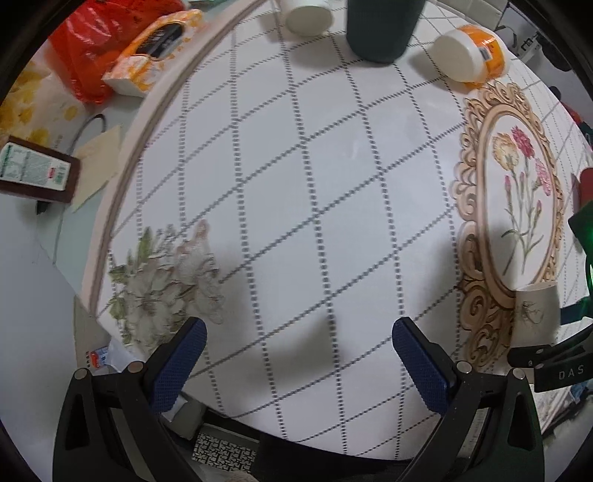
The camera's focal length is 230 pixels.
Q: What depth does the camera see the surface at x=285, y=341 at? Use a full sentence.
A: The camera is separated from the surface at x=285, y=341 by 171 mm.
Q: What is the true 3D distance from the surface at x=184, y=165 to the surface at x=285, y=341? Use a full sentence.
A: The distance of the surface at x=184, y=165 from the surface at x=285, y=341 is about 178 mm.
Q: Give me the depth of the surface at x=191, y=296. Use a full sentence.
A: The depth of the surface at x=191, y=296 is 178 mm.
